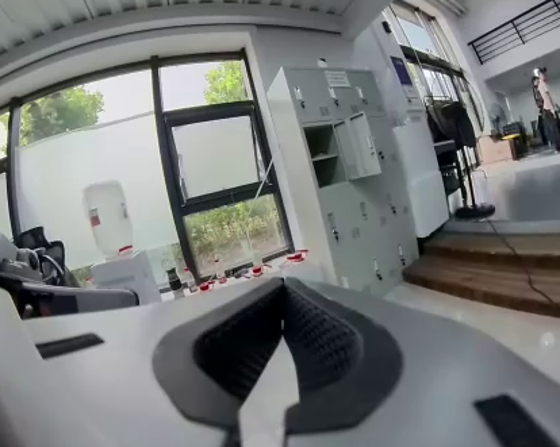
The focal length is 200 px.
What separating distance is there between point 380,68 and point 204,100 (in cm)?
223.1

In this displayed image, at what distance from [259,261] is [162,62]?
212.0cm

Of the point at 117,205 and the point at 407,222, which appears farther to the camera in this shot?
the point at 407,222

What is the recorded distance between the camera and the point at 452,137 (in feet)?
6.37

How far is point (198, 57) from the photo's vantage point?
1.55 meters

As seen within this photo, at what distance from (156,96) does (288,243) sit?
1.88m

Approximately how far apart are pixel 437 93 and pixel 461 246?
3416 millimetres

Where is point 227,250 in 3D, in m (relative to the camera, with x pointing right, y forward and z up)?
(-0.479, 1.891, -0.258)

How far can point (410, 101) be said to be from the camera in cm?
212.9

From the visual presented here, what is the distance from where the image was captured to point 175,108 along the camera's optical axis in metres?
1.60

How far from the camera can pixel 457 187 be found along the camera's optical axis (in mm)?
2017

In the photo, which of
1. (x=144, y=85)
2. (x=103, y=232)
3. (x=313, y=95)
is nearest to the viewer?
(x=103, y=232)

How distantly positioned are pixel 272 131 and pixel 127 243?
1402 mm

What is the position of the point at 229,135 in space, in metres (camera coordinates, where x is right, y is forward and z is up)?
(-0.495, 1.795, 0.829)

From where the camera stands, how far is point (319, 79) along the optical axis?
1.23 meters

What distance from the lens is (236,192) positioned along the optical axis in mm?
1806

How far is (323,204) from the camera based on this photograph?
1.30 m

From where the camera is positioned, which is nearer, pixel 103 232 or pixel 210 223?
pixel 103 232

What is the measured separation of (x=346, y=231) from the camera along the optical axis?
1369mm

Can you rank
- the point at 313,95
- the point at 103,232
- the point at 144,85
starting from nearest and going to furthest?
the point at 103,232
the point at 313,95
the point at 144,85

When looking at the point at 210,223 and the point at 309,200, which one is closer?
the point at 309,200

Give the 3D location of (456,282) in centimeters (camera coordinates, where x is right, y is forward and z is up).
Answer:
(117.4, 113.9, -46.0)

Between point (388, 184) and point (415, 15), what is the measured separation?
5.40 metres
